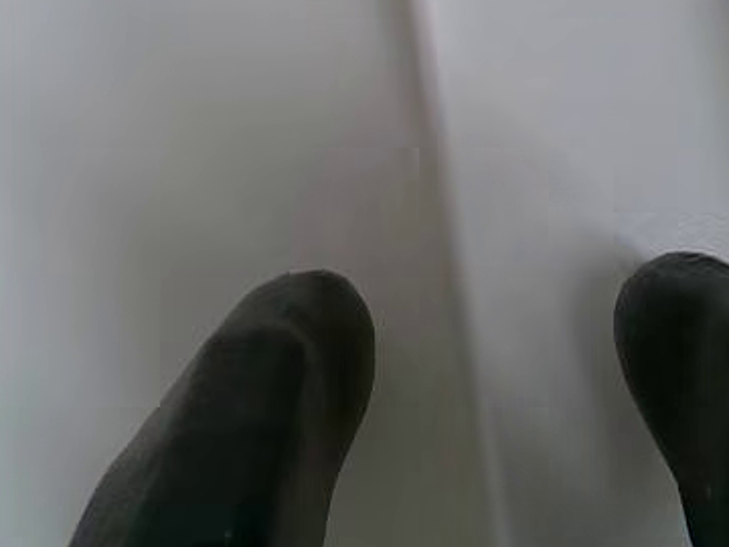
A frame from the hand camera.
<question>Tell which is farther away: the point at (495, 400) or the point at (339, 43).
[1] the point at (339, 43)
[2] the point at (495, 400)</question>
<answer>1</answer>
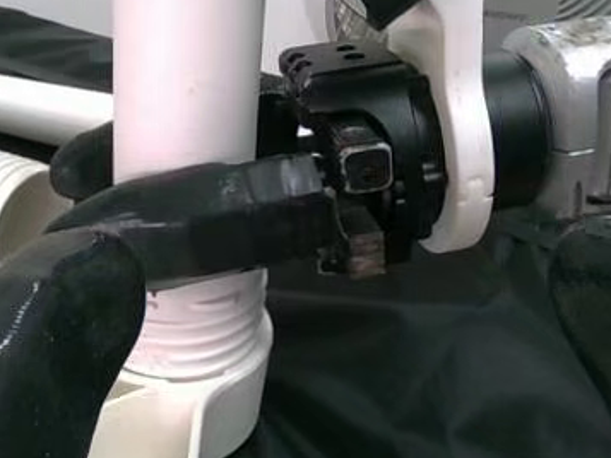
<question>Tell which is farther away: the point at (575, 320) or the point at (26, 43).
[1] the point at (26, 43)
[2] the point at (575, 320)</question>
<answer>1</answer>
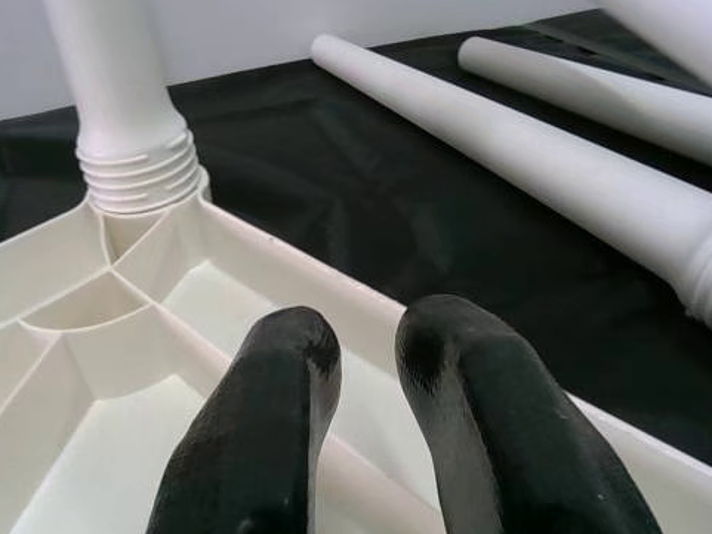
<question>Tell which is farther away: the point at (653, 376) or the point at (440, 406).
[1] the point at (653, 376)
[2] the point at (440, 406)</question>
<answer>1</answer>
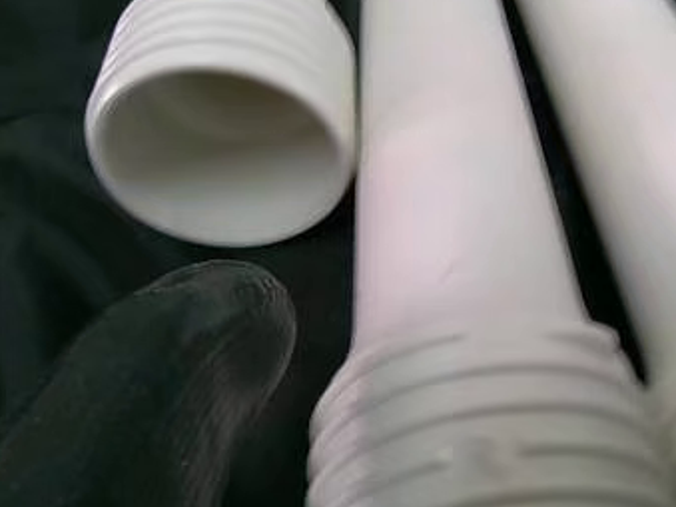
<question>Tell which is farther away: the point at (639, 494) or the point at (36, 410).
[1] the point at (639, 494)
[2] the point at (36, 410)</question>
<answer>1</answer>
